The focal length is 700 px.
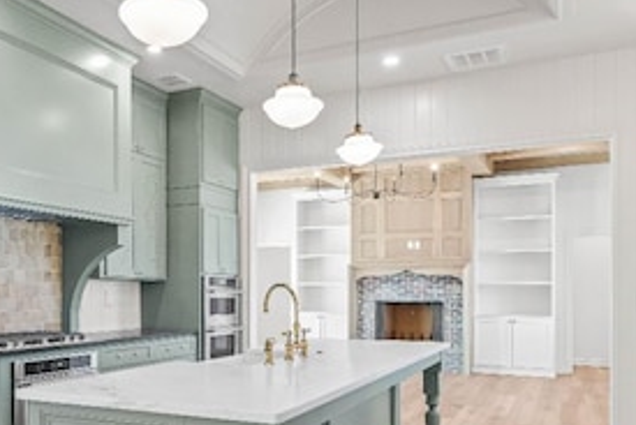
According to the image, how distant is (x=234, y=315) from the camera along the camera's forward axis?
20.8 feet

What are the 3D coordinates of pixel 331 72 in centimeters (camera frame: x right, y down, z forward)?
(6, -105, 582)

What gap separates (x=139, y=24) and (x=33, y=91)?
181 centimetres

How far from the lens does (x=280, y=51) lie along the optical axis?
568cm

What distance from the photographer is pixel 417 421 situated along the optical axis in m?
6.37

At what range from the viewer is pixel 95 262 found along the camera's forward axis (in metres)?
4.88

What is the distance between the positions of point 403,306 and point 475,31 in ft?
21.1

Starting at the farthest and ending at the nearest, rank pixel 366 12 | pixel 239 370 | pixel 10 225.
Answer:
pixel 366 12, pixel 10 225, pixel 239 370

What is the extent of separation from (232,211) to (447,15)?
241cm

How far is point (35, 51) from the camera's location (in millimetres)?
4094

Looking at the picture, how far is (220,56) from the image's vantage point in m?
5.38

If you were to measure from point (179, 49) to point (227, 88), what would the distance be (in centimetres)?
107

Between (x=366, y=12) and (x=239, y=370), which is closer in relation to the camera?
(x=239, y=370)

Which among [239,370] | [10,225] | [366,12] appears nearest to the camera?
[239,370]

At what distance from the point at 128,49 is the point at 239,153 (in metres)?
1.91

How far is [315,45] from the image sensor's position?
18.3 ft

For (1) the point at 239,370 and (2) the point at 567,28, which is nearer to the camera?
(1) the point at 239,370

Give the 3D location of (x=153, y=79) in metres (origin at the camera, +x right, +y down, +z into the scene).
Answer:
(-1.34, -1.05, 5.72)

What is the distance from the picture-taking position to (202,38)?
201 inches

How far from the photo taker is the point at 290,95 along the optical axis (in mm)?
3480

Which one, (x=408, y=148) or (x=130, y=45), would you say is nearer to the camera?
(x=130, y=45)

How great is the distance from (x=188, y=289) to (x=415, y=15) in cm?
265

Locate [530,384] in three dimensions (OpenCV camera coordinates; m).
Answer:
(2.64, 2.24, 9.35)
